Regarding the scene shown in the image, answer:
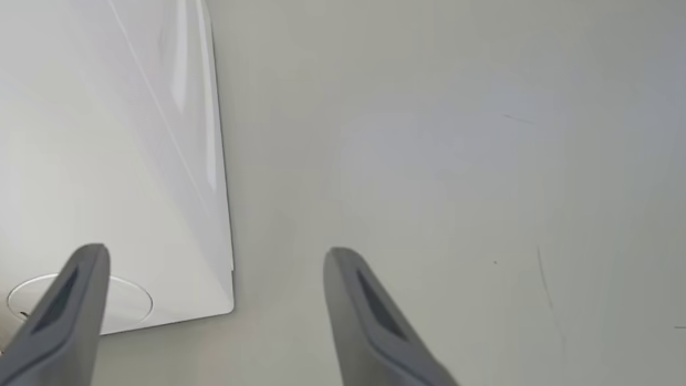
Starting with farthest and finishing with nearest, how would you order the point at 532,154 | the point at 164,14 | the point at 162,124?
the point at 532,154, the point at 164,14, the point at 162,124

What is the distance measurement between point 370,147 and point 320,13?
212 mm

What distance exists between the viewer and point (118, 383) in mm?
404

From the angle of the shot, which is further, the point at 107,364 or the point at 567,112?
the point at 567,112

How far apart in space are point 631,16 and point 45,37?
551 mm

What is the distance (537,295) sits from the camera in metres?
0.43

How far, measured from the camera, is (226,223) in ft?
1.42

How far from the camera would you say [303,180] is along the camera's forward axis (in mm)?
502

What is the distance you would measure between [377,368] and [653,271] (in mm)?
403

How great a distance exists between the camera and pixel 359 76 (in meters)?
0.57

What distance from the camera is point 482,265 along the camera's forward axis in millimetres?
442

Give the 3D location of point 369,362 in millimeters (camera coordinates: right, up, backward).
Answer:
(3, -24, -83)

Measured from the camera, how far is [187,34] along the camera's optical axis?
1.450 feet

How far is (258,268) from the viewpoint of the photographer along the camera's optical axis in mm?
453

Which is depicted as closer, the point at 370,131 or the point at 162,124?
the point at 162,124

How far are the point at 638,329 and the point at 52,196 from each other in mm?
375

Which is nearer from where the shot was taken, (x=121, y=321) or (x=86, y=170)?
(x=86, y=170)

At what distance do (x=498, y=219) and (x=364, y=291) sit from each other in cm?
38.6

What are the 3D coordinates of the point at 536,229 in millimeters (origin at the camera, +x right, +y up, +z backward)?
(139, -27, -457)

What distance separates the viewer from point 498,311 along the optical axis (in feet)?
1.39

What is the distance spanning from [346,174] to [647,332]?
0.23m

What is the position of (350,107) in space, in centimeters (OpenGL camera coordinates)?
(0.6, 8.2, -55.0)

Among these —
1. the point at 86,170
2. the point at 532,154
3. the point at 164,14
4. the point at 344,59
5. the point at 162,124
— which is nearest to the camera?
the point at 86,170
